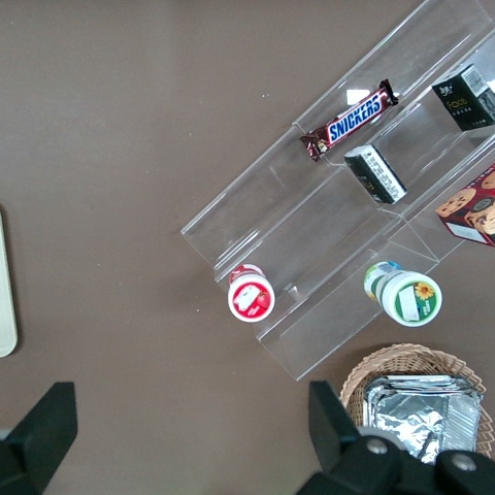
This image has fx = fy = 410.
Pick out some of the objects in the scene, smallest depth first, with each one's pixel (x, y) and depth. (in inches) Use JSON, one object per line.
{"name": "white round container", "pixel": [413, 299], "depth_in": 14.8}
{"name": "chocolate bar", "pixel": [366, 163], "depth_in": 17.0}
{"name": "white round container", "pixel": [251, 297], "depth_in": 17.5}
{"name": "chocolate bar", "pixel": [320, 140], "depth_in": 20.2}
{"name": "wicker basket", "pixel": [397, 359], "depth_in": 25.1}

